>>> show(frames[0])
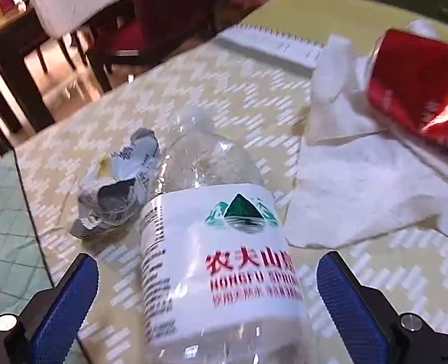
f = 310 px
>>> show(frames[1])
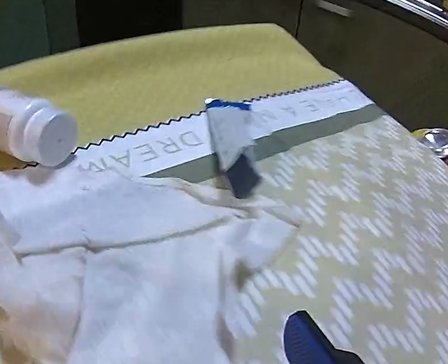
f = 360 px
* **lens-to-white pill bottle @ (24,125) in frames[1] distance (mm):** 202
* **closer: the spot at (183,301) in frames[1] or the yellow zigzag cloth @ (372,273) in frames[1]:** spot at (183,301) in frames[1]
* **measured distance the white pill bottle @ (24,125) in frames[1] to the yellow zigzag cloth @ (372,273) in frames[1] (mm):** 240
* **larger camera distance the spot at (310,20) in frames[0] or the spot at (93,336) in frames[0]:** spot at (310,20) in frames[0]
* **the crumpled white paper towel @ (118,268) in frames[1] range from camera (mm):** 177
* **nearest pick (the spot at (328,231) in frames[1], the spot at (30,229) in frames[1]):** spot at (30,229) in frames[1]
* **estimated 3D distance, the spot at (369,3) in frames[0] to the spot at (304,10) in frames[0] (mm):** 95
